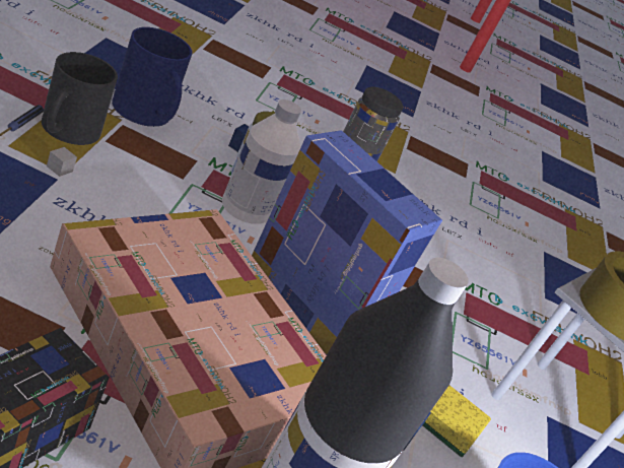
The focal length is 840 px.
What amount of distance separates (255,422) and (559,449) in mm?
417

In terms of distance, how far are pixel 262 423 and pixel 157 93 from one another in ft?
1.826

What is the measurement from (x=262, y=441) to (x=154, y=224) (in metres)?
0.272

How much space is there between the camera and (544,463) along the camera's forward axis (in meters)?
0.794

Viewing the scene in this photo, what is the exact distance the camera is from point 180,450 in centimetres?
70.8

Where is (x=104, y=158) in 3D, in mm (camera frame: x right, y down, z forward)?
(-265, -95, 1062)

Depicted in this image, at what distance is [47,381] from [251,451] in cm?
19.7

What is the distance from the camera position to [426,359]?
0.578 meters

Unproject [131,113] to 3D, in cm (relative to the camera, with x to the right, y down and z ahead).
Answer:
(-24.8, -16.6, 114.8)

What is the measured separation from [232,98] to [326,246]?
501 mm

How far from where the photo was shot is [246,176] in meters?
1.042

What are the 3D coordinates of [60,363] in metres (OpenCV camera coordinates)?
(-0.208, 0.108, 0.692)

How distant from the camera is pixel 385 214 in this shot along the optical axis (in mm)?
834

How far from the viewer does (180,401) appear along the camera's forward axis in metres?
0.723

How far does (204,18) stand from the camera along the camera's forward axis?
4.972 ft

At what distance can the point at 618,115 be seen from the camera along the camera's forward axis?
201.8 centimetres

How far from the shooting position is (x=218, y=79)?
1353mm

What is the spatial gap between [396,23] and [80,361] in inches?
54.79
